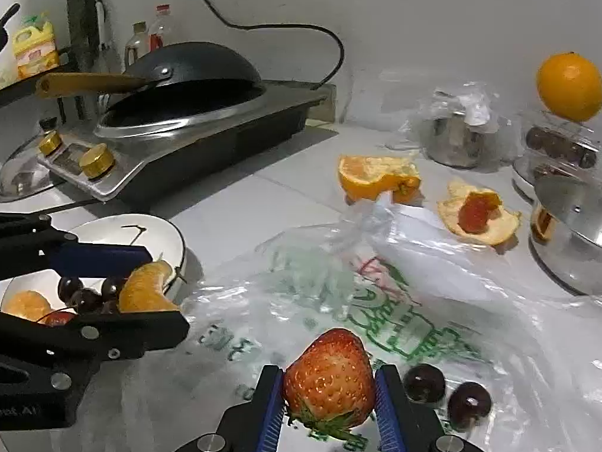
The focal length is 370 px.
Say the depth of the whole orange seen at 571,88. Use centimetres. ~31.8 centimetres
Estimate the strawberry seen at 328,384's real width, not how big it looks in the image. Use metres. ~0.030 metres
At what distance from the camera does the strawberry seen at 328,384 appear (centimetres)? ~11.0 centimetres
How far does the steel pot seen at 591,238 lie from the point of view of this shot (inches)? ~10.6 inches
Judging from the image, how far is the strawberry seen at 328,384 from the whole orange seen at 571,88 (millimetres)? ~439 millimetres
